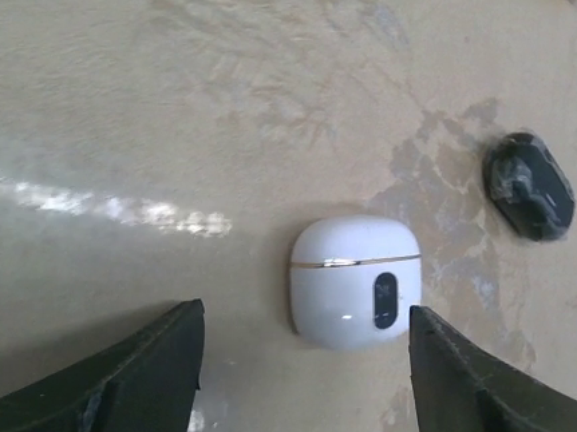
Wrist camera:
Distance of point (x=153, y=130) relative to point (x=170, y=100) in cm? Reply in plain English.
Best guess: 1.0cm.

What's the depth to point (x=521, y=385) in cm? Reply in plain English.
Its depth is about 8.5cm.

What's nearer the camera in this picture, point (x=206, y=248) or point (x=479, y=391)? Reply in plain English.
That's point (x=479, y=391).

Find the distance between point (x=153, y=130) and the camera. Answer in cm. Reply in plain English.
Estimated at 14.8cm.

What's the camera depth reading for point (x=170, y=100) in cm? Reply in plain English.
Maybe 15.2cm.

